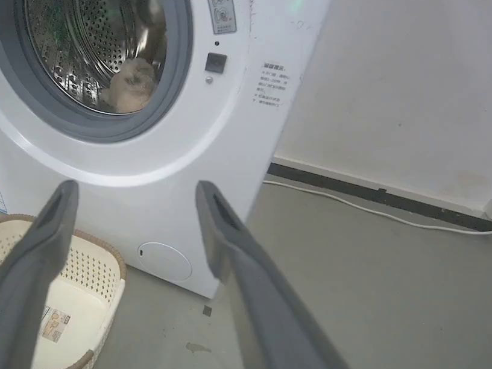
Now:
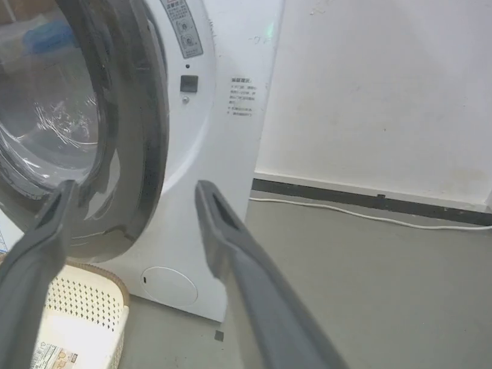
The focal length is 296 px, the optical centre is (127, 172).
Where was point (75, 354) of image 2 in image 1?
[67, 316]
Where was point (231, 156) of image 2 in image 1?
[249, 145]
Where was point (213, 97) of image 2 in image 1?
[240, 81]
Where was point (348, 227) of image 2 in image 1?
[345, 217]
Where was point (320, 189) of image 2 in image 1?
[323, 177]
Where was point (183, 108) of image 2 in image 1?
[205, 88]
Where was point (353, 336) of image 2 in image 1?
[335, 324]
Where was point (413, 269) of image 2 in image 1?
[402, 265]
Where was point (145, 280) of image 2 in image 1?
[141, 252]
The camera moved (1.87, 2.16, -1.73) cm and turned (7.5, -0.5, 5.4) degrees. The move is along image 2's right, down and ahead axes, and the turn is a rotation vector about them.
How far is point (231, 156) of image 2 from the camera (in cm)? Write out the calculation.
Same point in image 1: (249, 145)
Lens distortion: small
With the camera's turn undone = (249, 145) rotated by (-7.5, 0.5, -5.4) degrees = (250, 172)
Parallax in x = 250 − 231 = 19 px
Pixels from centre = 250 − 127 = 123 px
Depth = (focal length × move right − pixels from centre × move ahead) / parallax = (296 × 1.87 − 123 × (-1.73)) / 19 = (553.52 − (-212.79)) / 19 = 766.31 / 19 = 40.3 cm
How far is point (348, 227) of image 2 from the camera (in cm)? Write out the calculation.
Same point in image 1: (345, 217)
Lens distortion: small
With the camera's turn undone = (345, 217) rotated by (-7.5, 0.5, -5.4) degrees = (360, 236)
Parallax in x = 360 − 348 = 12 px
Pixels from centre = 360 − 127 = 233 px
Depth = (focal length × move right − pixels from centre × move ahead) / parallax = (296 × 1.87 − 233 × (-1.73)) / 12 = (553.52 − (-403.09)) / 12 = 956.61 / 12 = 79.7 cm
